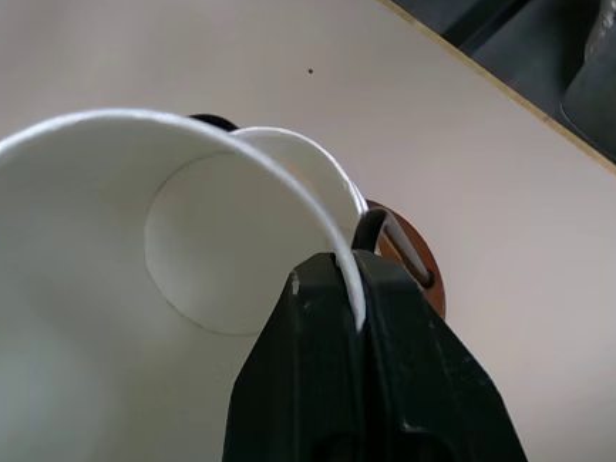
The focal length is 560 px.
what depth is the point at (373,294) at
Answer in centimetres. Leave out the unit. 7.6
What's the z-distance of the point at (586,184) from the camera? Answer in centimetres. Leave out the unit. 25.6
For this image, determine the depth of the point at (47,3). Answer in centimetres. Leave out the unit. 38.4
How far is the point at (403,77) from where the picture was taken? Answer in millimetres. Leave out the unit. 294
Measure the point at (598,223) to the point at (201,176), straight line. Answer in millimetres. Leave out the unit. 191
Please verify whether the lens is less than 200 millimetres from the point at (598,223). No
